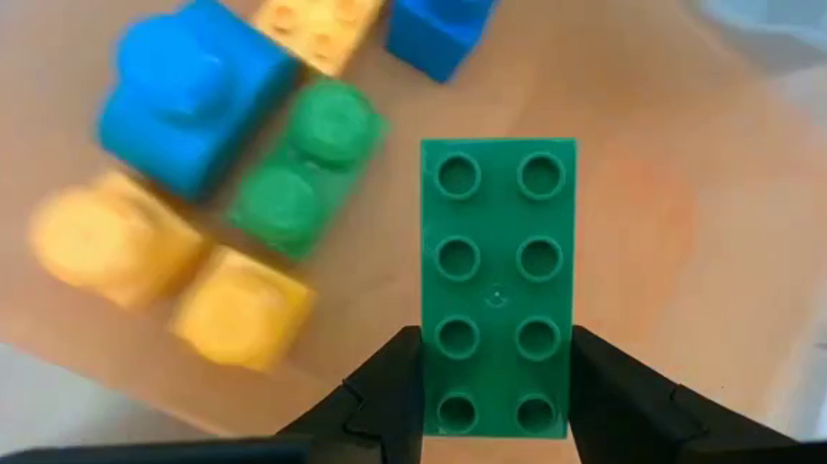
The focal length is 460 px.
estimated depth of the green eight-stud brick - 9.3 cm
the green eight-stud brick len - 6.1 cm
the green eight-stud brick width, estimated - 3.0 cm
